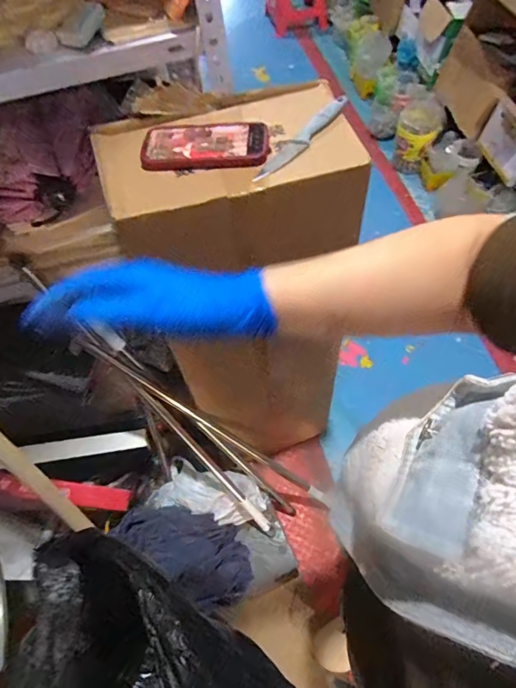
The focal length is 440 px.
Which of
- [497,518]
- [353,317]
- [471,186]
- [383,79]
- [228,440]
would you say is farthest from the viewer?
[383,79]

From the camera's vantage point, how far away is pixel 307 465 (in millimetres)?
1270

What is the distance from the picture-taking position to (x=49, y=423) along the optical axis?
3.498ft

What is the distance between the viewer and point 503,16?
1.580 meters

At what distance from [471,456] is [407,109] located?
192.6cm

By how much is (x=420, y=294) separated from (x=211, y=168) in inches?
14.34

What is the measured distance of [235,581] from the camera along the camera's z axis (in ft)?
3.461

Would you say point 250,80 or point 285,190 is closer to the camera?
point 285,190

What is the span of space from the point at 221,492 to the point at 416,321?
2.777 feet

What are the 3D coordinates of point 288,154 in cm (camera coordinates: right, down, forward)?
(4.1, -24.0, 57.9)

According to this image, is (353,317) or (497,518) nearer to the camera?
(497,518)

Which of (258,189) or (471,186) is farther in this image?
(471,186)

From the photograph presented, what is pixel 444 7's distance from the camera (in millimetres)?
1758

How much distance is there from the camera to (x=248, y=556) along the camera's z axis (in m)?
1.087

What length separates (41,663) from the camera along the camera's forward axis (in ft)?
2.150

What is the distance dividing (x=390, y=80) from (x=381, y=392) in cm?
138.1

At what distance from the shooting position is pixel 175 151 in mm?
599

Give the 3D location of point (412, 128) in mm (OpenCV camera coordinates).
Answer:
(598, -822, 1715)

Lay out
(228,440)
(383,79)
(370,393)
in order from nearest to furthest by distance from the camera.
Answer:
(228,440) → (370,393) → (383,79)

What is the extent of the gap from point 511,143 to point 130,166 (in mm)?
1431

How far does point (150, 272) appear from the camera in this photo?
0.334 meters

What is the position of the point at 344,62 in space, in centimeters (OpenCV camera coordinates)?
(44.4, -141.7, 230.8)

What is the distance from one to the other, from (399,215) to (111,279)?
1.687 m
